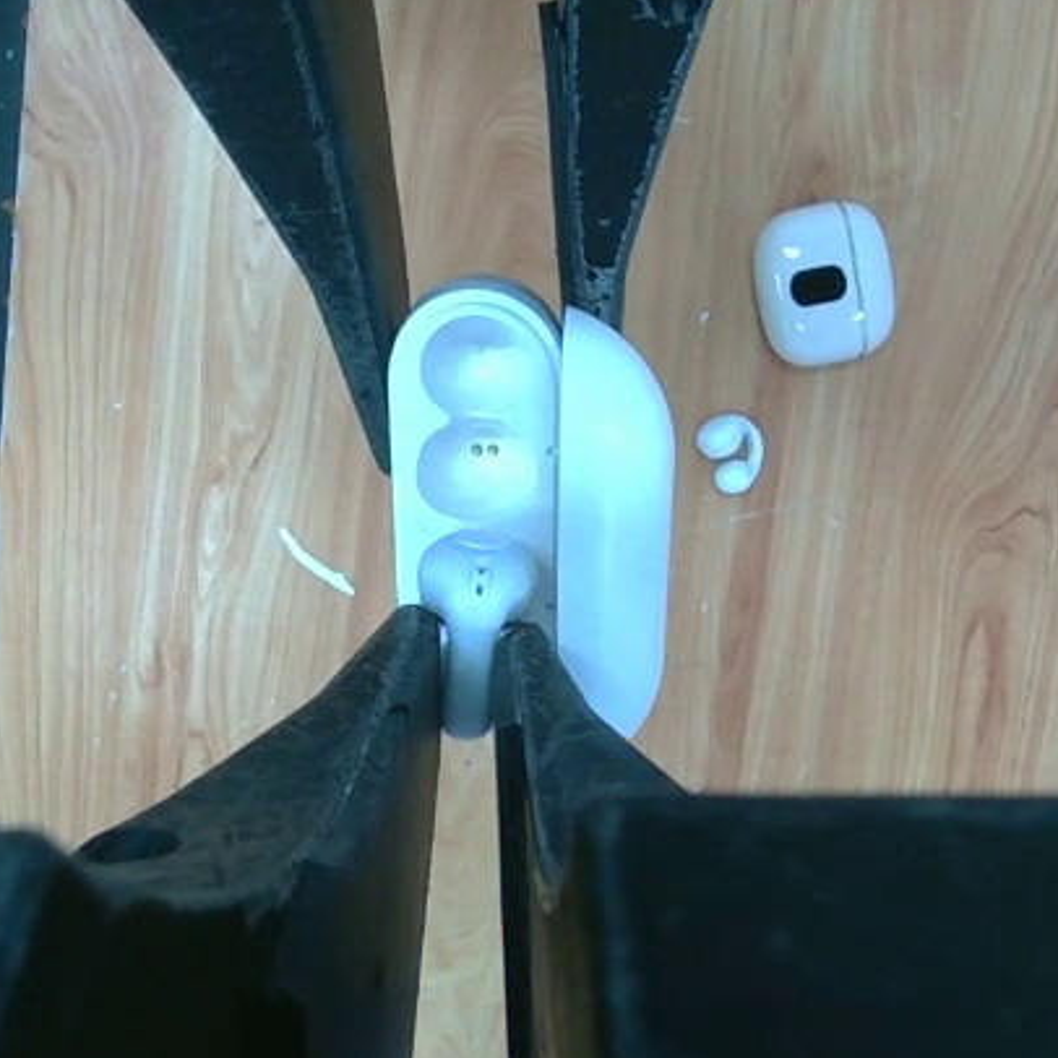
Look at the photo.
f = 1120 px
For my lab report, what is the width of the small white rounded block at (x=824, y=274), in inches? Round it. about 2 in
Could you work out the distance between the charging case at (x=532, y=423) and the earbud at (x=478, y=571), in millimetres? about 22 mm
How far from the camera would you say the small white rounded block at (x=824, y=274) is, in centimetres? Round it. about 37 cm
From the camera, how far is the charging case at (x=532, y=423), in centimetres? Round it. about 15 cm
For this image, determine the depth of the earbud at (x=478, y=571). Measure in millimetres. about 139 mm
